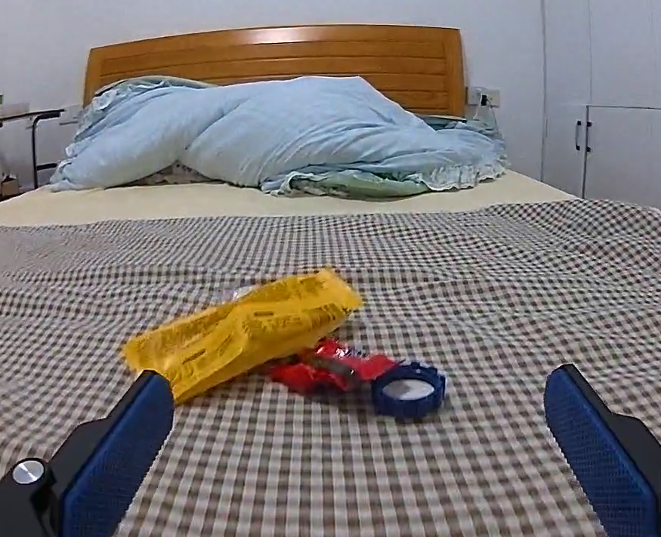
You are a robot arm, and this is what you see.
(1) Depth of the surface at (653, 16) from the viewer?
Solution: 105 cm
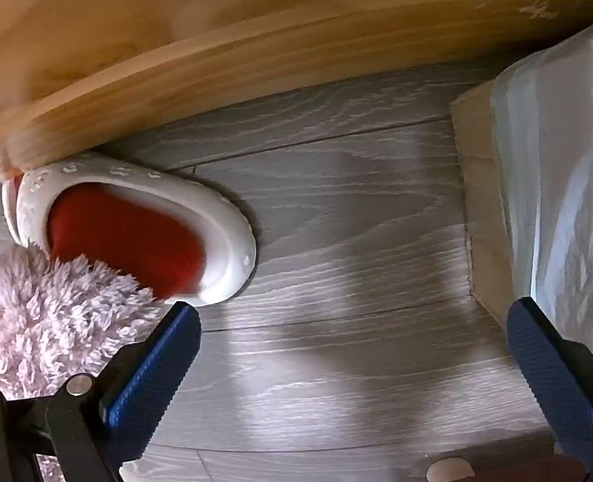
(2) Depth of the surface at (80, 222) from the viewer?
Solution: 25 cm
